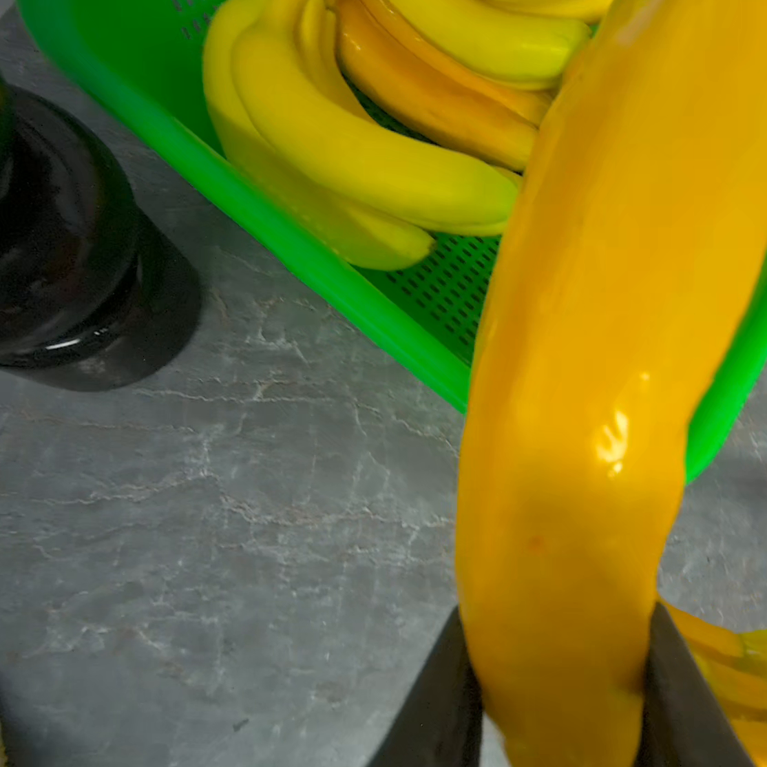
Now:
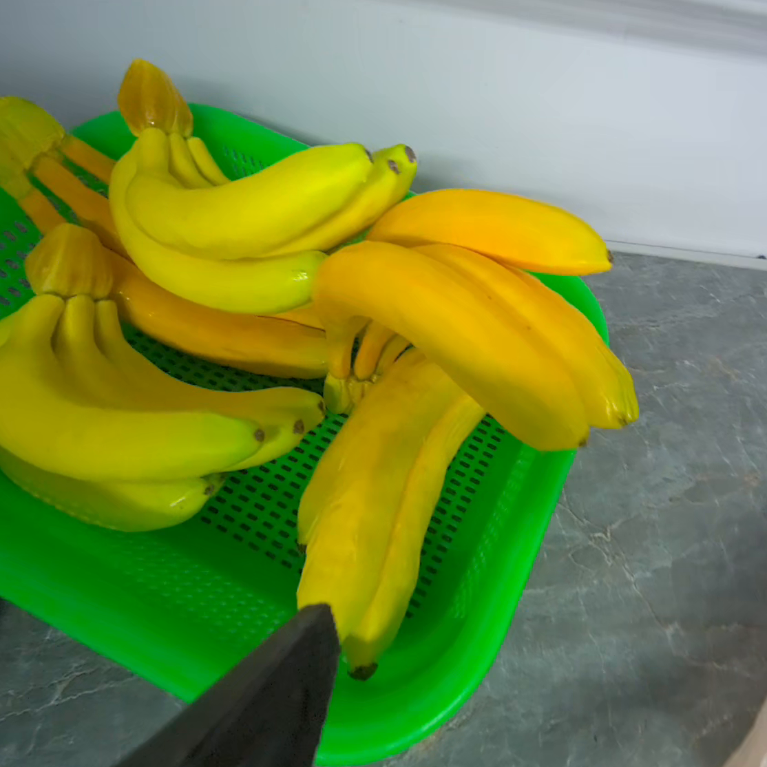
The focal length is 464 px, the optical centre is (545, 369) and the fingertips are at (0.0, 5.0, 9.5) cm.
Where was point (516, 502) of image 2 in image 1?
[747, 319]
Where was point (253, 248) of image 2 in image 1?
out of view
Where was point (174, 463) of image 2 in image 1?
[434, 203]
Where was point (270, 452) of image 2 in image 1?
[502, 228]
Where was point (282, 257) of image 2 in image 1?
[546, 17]
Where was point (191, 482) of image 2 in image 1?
[420, 232]
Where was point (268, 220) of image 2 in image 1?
out of view
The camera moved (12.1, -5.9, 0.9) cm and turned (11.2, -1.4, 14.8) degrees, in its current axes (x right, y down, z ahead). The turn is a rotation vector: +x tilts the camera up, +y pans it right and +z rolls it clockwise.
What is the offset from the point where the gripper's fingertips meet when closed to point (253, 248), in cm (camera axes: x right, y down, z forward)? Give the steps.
Same point in image 1: out of view, so can't triangulate
Depth by eye ≈ 25.6 cm
Right of the camera ≈ -16.2 cm
Down from the camera ≈ -6.3 cm
From the fingertips = (right, down, depth) - fingertips = (-16.2, -6.3, 25.6) - (0.0, 5.0, 9.5) = (-16.2, -11.3, 16.1) cm
Between the fingers? no
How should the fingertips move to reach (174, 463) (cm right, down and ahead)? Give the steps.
Same point in image 1: (434, 203)
Lens distortion: small
Corrected for the turn = (434, 203) rotated by (-11.2, 1.4, -14.8) degrees = (425, 330)
Parallax in x = 425 - 174 = 251 px
Pixels from centre = 425 - 545 = -120 px
Depth = (focal length × move right - pixels from centre × move ahead) / parallax = (464 × 12.1 - (-120) × 0.9) / 251 = (5614.4 - (-108)) / 251 = 5722.4 / 251 = 22.8 cm
Right of the camera ≈ -18.3 cm
Down from the camera ≈ 4.3 cm
From the fingertips = (right, down, depth) - fingertips = (-18.3, 4.3, 22.8) - (0.0, 5.0, 9.5) = (-18.3, -0.7, 13.3) cm
Between the fingers? no
